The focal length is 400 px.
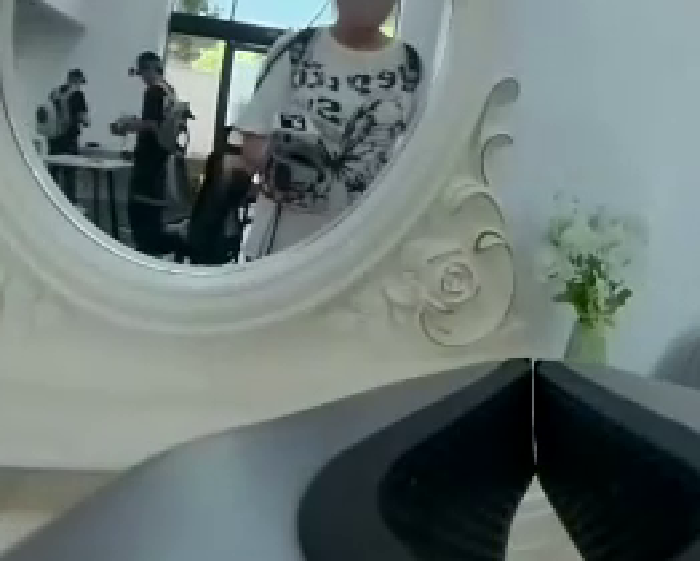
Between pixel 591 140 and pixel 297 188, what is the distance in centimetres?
37.9

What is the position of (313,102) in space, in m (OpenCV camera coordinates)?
(-0.043, -0.167, 0.386)

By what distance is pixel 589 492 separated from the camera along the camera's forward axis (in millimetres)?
83

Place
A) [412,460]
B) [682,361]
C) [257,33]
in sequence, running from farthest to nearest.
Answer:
[682,361] → [257,33] → [412,460]

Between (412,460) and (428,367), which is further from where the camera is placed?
(428,367)

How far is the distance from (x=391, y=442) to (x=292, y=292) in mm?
329

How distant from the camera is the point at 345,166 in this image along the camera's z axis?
400 mm

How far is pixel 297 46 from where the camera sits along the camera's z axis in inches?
14.60

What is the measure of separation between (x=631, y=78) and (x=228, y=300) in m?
0.59

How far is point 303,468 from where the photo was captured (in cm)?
7.8

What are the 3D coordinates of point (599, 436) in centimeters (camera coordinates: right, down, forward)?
(4.9, 3.7, 7.6)

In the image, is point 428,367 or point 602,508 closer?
point 602,508

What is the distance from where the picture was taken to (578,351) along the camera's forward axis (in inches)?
18.14

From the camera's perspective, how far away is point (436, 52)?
0.37 meters

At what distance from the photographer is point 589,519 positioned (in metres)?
0.08

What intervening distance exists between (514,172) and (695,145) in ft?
1.45

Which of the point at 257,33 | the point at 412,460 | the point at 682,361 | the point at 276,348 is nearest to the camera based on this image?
the point at 412,460

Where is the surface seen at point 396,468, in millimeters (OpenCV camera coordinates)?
(6, 34, 75)

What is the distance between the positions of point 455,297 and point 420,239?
0.07 meters

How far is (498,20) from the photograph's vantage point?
34.2cm

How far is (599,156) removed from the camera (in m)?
0.46

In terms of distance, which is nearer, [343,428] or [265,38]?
[343,428]

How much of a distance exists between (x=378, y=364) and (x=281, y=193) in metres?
0.20
